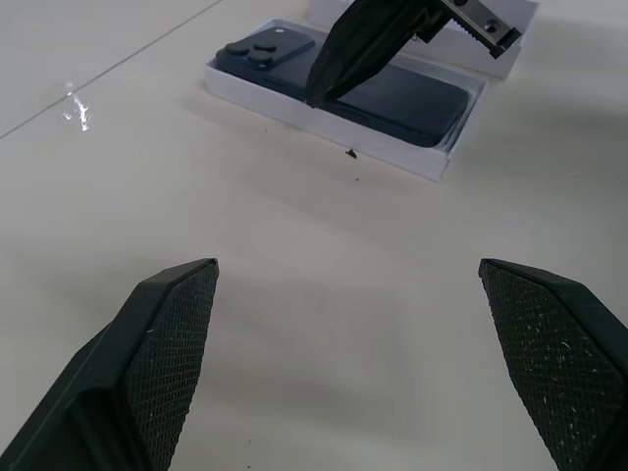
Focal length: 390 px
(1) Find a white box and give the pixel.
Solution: (392, 157)
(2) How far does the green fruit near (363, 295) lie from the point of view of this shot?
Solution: I can't tell, because I don't see any green fruit.
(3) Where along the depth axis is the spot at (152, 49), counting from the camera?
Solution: 298 millimetres
